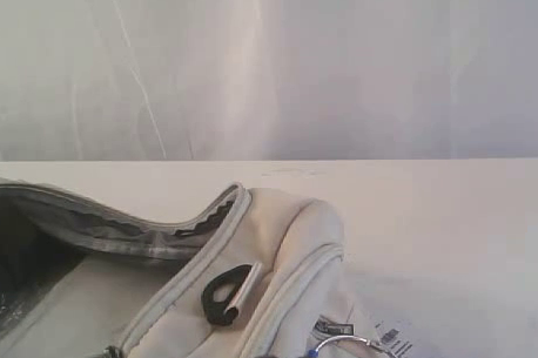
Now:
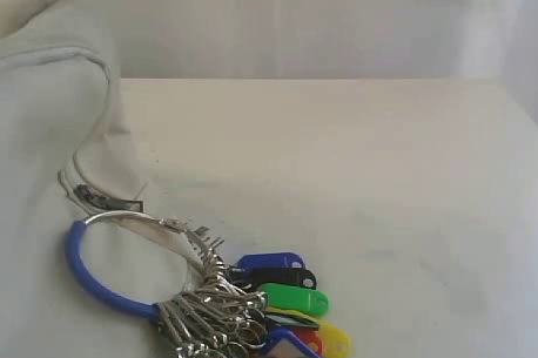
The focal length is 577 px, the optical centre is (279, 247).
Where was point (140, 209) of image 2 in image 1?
[351, 331]
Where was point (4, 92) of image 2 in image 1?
[298, 320]
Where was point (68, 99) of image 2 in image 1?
[325, 299]
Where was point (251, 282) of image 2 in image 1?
out of view
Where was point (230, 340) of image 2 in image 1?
out of view
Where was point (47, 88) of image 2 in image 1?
[316, 301]
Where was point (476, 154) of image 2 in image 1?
out of view
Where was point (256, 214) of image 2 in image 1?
[438, 316]
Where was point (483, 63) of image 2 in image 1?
out of view
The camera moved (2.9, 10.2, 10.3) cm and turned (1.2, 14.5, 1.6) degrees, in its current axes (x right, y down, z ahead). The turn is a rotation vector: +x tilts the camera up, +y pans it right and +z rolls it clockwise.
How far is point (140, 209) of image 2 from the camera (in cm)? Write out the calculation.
Match in image 1: (351, 331)
Lens distortion: small
Without the rotation = (351, 331) rotated by (-1.2, -14.5, -1.6) degrees = (207, 343)
Parallax in y = 343 - 209 = 134 px
Pixels from centre = 343 - 247 = 96 px
Depth = (focal length · move down - pixels from centre · move ahead) / parallax = (577 · 10.2 - 96 · 10.3) / 134 = (5885.4 - 988.8) / 134 = 4896.6 / 134 = 36.5 cm
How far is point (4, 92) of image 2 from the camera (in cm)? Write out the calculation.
Match in image 1: (298, 320)
Lens distortion: small
Without the rotation = (298, 320) rotated by (-1.2, -14.5, -1.6) degrees = (152, 336)
Parallax in y = 336 - 92 = 244 px
Pixels from centre = 336 - 247 = 89 px
Depth = (focal length · move down - pixels from centre · move ahead) / parallax = (577 · 10.2 - 89 · 10.3) / 244 = (5885.4 - 916.7) / 244 = 4968.7 / 244 = 20.4 cm
